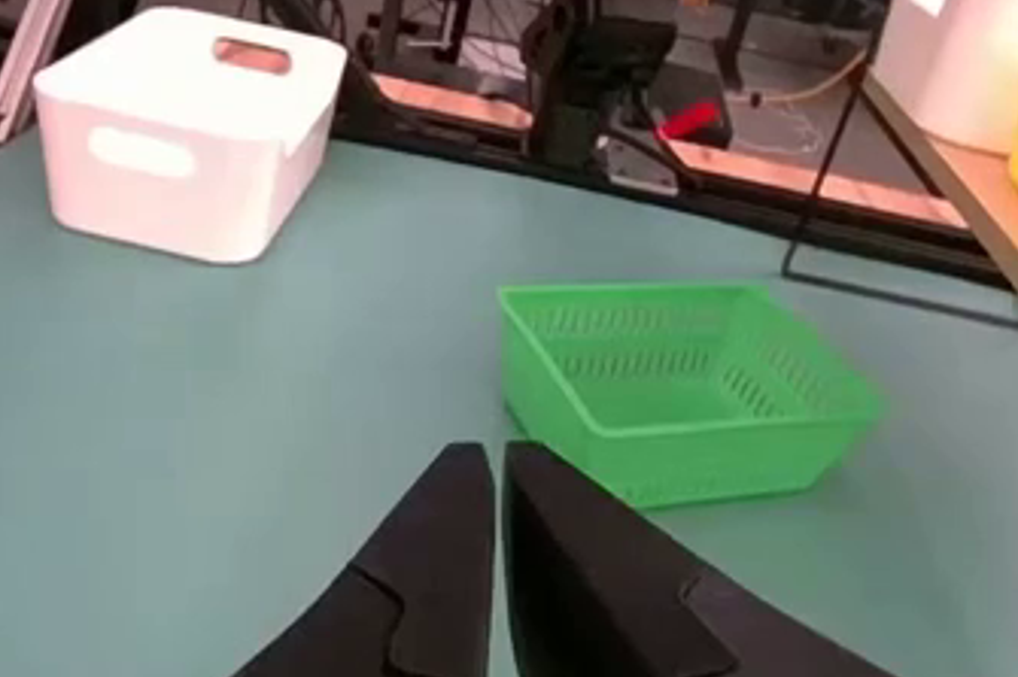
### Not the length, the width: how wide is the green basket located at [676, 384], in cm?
Approximately 16.6cm.

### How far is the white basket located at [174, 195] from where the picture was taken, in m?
Depth: 0.527m.

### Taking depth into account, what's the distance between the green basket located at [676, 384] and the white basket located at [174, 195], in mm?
Roughly 282mm in a straight line.

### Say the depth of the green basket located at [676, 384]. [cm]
The green basket located at [676, 384] sits about 52.2cm away.

